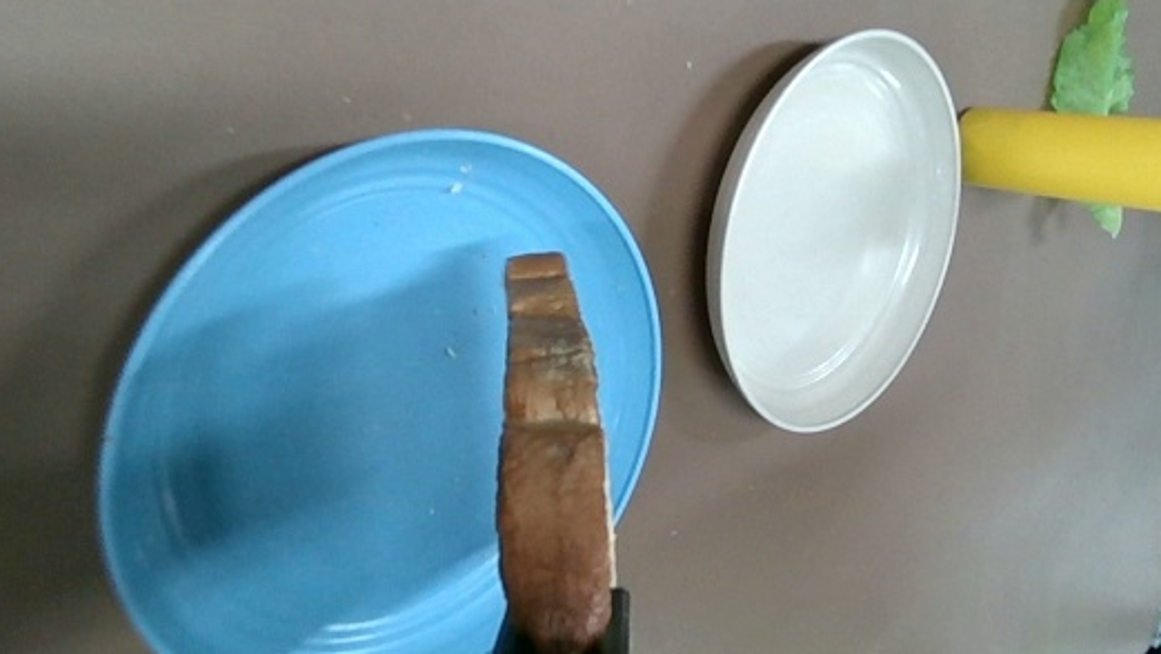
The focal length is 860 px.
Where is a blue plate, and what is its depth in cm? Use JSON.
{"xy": [299, 459], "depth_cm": 27.1}
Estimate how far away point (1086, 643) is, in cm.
105.9
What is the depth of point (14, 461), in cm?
22.6
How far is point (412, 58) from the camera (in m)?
0.276
